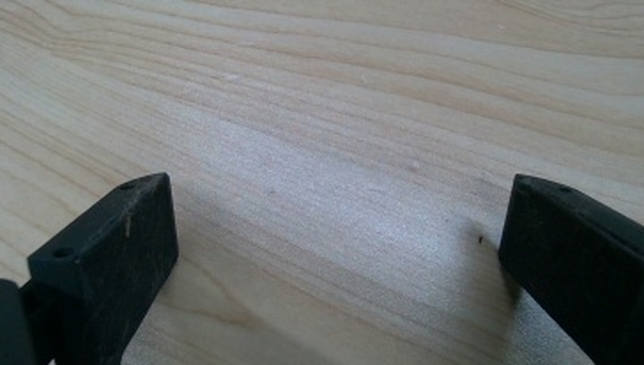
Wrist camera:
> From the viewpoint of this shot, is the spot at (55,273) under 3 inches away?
yes
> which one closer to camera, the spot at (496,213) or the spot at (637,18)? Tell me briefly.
The spot at (496,213).
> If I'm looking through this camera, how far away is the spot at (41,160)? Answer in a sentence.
The spot at (41,160) sits about 4.2 inches away.
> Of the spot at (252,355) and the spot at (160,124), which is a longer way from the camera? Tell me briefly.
The spot at (160,124).
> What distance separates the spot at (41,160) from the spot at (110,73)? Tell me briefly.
1.4 inches
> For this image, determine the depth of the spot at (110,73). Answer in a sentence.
It's 4.8 inches away.
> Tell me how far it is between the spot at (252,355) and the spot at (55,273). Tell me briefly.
Best guess: 2.0 inches.
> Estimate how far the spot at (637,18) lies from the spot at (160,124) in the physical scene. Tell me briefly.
roughly 6.7 inches
